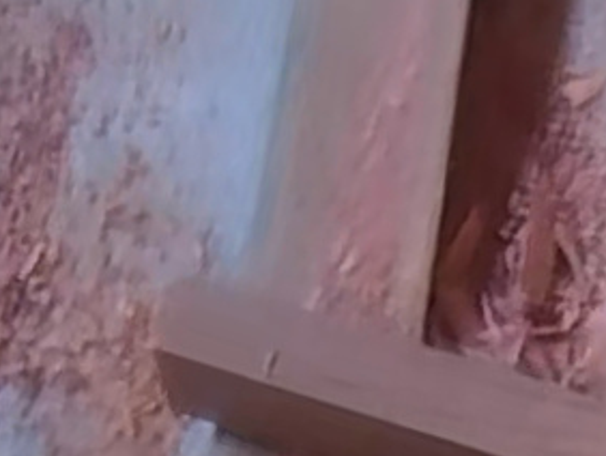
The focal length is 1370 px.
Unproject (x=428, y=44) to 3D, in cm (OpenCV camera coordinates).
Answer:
(5.8, -8.4, 63.2)

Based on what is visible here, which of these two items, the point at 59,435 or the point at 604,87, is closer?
the point at 59,435

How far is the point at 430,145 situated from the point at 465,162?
32 millimetres

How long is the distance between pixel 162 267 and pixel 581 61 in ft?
0.758

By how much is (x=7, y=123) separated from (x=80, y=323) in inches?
4.41

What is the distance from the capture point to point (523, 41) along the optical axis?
0.679 metres

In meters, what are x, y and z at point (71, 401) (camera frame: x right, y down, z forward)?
(-0.105, 0.079, 0.622)

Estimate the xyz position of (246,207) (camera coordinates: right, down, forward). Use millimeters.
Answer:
(-27, -10, 657)

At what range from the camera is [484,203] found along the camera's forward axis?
0.643 meters

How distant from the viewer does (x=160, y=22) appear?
693 millimetres

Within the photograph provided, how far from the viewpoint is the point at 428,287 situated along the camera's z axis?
607mm

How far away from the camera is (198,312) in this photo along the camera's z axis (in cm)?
48.5

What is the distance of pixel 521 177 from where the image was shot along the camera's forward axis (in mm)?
654

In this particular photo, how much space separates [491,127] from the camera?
0.658m

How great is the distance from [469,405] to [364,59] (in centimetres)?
20.8

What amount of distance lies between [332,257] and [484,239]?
7.9 centimetres

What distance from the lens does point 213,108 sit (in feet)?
2.223

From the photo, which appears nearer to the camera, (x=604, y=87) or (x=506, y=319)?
(x=506, y=319)

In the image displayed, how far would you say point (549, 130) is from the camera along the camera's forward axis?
0.667 metres

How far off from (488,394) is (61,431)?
228mm
